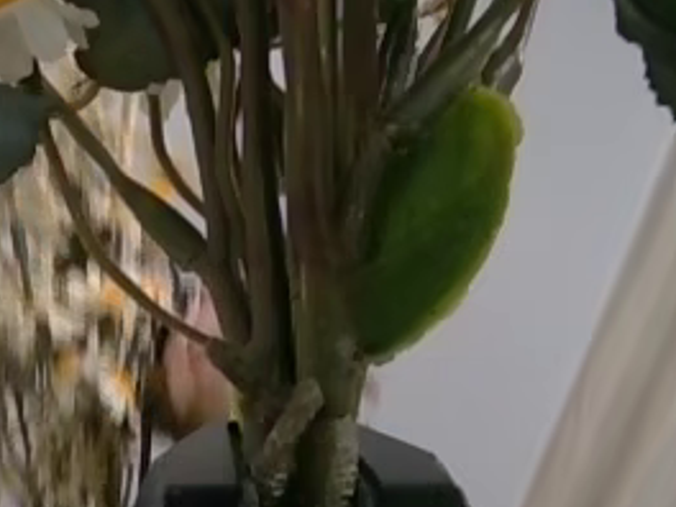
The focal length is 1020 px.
true distance point column 254, row 80 to point column 295, row 113 (inches) ... 0.2
point column 19, row 149 depth from viewpoint (inches) ... 3.9
depth order point column 62, row 311 vs point column 295, row 113 - farther ... point column 62, row 311
point column 49, row 492 depth beyond point column 254, row 80 (inches) ... 6.5
point column 305, row 398 distance to camera (inches) ... 3.2
